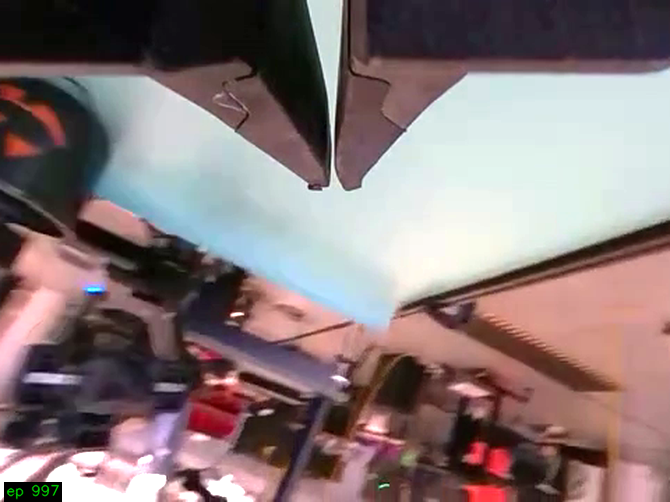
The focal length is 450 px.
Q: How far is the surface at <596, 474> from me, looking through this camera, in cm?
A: 440.4 centimetres
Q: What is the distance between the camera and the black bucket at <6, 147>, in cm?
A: 48.4 centimetres
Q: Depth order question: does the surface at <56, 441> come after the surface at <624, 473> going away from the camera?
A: No
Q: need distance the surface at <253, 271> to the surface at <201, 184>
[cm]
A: 20.5 centimetres
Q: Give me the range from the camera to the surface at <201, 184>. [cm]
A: 61.6 centimetres
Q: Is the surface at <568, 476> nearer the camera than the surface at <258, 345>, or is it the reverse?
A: The surface at <258, 345>
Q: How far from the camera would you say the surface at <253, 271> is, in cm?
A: 77.7 centimetres
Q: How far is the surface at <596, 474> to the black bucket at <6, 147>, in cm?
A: 550.2 centimetres
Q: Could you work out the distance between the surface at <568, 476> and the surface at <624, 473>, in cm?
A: 53.6 centimetres
